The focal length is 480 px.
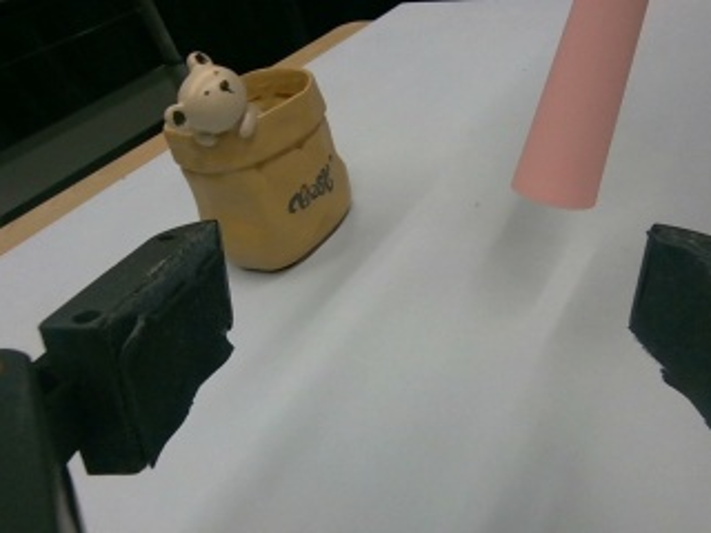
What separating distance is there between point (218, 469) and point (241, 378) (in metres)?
0.040

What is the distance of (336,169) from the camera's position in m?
0.259

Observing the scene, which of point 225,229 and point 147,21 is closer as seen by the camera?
point 225,229

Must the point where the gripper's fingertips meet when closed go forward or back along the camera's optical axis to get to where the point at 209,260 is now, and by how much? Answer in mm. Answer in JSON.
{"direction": "back", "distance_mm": 17}

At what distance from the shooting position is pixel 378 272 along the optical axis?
0.239 metres

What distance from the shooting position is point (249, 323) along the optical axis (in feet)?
0.771

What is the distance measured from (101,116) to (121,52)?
0.720ft

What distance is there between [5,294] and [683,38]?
50.6 cm

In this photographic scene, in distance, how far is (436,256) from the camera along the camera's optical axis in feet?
0.775

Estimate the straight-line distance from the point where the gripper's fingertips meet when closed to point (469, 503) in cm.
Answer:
8.2

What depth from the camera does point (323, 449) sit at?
0.175 m

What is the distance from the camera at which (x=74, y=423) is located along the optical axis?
70 millimetres

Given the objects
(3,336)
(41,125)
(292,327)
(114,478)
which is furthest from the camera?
(41,125)

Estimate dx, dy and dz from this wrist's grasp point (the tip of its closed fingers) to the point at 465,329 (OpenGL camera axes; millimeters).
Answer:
(26, -24, -87)

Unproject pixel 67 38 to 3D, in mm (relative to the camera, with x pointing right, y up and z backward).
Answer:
(-855, 682, -1514)

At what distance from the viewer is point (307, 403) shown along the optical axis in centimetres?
19.2

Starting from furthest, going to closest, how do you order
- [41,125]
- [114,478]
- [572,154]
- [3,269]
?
[41,125]
[3,269]
[114,478]
[572,154]

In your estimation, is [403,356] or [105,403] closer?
[105,403]

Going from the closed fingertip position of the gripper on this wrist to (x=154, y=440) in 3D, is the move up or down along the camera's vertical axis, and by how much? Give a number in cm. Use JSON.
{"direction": "down", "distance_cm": 2.5}

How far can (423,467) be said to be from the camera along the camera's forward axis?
160 mm

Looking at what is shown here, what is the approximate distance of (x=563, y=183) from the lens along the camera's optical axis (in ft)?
0.510

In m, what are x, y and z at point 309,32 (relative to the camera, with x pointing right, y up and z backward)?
(-0.141, 0.741, -1.537)

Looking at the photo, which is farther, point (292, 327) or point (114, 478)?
point (292, 327)

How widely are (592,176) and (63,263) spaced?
31.6 centimetres

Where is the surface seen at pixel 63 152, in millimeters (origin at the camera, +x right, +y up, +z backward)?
(-887, 350, -1548)

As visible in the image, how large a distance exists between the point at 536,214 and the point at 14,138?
65.04 inches

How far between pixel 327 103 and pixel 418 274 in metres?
0.241
